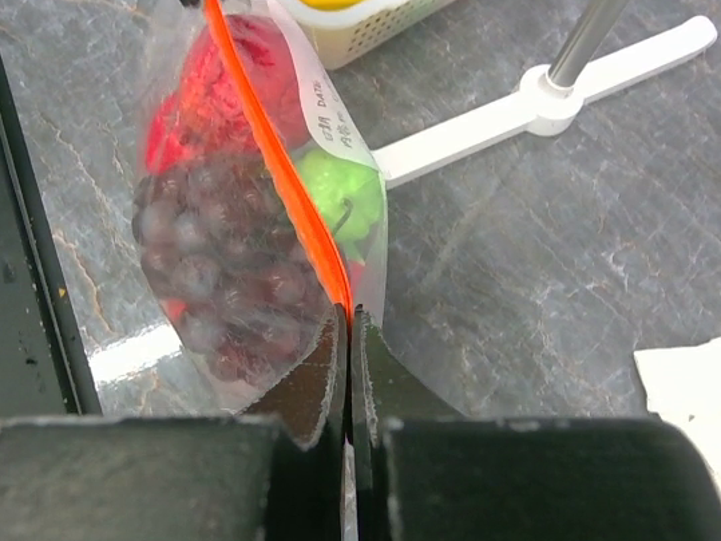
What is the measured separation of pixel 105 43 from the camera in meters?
0.46

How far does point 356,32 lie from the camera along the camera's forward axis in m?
0.41

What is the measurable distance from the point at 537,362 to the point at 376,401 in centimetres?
33.9

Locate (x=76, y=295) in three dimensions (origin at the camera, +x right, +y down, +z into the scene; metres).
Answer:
(-0.212, 0.018, 0.389)

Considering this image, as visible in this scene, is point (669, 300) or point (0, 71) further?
point (0, 71)

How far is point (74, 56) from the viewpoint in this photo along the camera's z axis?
455 mm

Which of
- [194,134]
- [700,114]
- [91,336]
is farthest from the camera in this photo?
[700,114]

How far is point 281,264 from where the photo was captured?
21.6 centimetres

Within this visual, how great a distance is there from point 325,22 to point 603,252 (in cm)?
28.2

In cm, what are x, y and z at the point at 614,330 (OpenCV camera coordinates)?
(19.7, 4.6, 40.7)

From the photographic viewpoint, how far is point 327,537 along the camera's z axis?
65 mm

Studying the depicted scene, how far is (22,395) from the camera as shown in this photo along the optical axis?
0.36m

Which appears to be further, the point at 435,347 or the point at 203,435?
the point at 435,347

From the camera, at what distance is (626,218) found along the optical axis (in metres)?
0.44

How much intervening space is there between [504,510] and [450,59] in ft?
1.64

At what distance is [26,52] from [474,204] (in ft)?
1.37

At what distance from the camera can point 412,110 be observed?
0.46 metres

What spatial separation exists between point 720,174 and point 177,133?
1.510 feet

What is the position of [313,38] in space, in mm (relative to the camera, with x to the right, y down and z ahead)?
(-36, -180, 398)

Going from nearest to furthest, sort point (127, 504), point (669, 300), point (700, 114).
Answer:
point (127, 504) < point (669, 300) < point (700, 114)

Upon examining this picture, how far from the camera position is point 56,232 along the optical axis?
40.4cm

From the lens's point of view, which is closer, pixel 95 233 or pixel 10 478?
pixel 10 478

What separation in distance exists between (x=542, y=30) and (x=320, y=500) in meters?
0.54
